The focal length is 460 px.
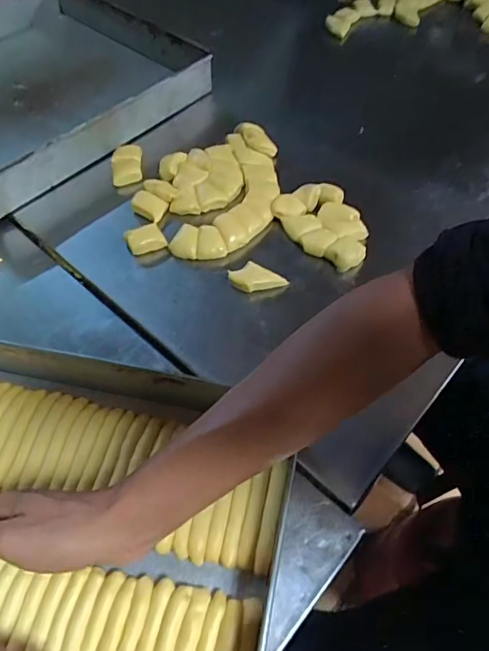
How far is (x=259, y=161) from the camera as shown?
2.086 ft

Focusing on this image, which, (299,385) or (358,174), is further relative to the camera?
(358,174)

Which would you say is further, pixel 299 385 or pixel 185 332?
pixel 185 332

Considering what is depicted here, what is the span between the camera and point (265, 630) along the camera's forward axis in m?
0.349

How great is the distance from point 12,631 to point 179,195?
477 millimetres

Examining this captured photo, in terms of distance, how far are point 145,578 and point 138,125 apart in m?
0.583

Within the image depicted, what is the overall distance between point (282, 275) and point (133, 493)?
319 millimetres

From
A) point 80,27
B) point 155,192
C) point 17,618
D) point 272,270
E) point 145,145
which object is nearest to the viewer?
point 17,618

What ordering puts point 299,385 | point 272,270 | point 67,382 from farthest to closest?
1. point 272,270
2. point 67,382
3. point 299,385

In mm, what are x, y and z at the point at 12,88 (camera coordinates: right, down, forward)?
(-384, -393, 757)

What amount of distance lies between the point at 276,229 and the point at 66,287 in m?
0.265

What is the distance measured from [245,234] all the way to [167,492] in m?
0.351

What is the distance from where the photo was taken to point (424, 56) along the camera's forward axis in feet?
2.752

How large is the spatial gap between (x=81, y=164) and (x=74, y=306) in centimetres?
22.1

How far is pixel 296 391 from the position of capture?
300 millimetres

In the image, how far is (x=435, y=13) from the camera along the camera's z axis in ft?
2.989

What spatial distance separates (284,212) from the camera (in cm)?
58.2

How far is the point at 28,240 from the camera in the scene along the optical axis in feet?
1.918

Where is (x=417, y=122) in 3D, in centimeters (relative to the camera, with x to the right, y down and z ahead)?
(28.1, -33.1, 74.6)

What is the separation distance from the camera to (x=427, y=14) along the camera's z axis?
909 mm

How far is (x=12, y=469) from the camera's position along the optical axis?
1.334 ft

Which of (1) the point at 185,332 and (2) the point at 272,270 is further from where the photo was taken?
(2) the point at 272,270

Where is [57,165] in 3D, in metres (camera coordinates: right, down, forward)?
(-0.246, -0.210, 0.600)
